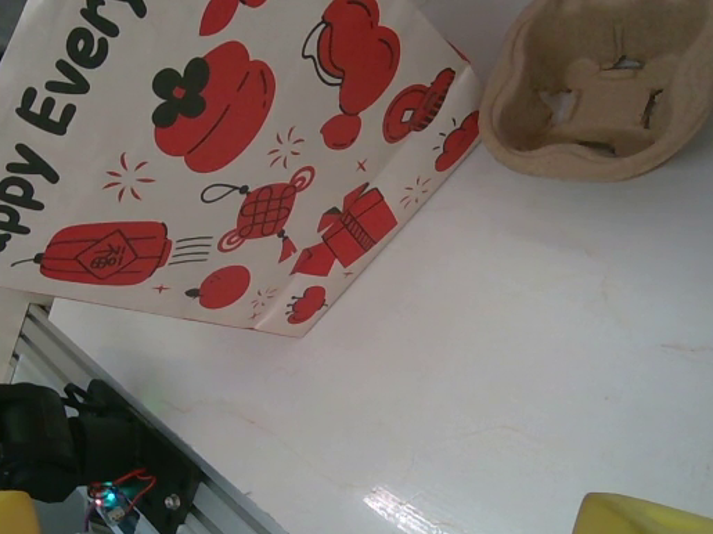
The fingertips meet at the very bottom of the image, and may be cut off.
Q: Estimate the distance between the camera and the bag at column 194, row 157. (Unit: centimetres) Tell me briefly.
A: Estimated at 24.3 centimeters.
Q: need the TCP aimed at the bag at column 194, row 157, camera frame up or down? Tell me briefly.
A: Up, in its own frame.
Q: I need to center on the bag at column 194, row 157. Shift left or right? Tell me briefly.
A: Left, no doubt.
